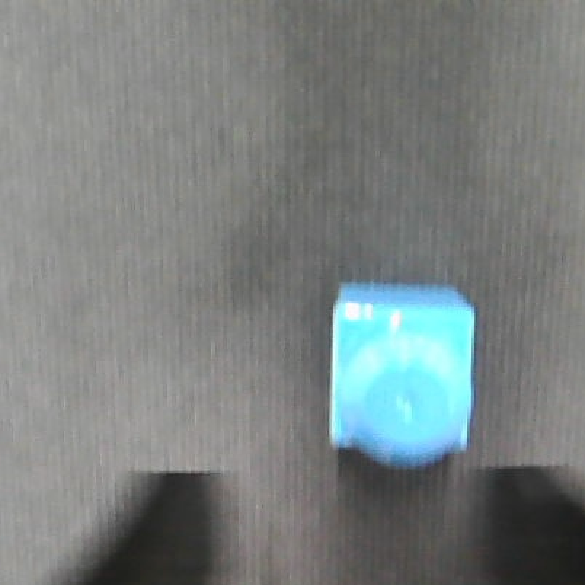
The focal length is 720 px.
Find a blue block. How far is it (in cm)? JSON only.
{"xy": [402, 338], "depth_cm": 15.1}
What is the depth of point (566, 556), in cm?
9.3
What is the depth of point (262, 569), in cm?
21.0
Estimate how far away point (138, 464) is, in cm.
20.3
